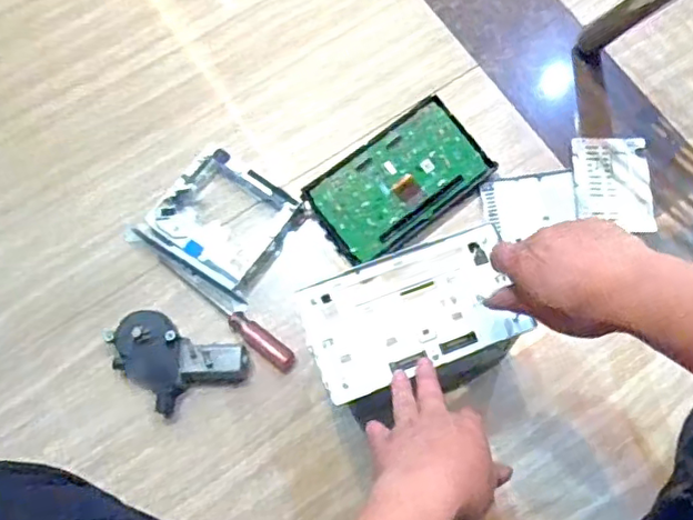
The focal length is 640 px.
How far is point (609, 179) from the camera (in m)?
0.802
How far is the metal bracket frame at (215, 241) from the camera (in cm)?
77.6
